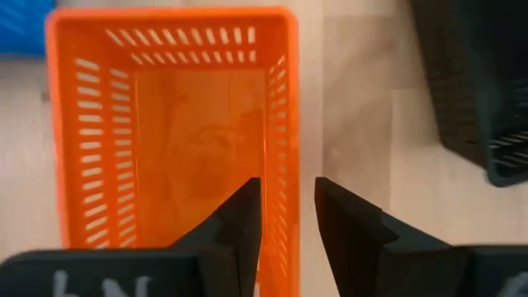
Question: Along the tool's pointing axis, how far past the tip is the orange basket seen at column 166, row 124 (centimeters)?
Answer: 7.5

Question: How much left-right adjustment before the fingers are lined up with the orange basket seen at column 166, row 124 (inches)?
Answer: 2.9 left

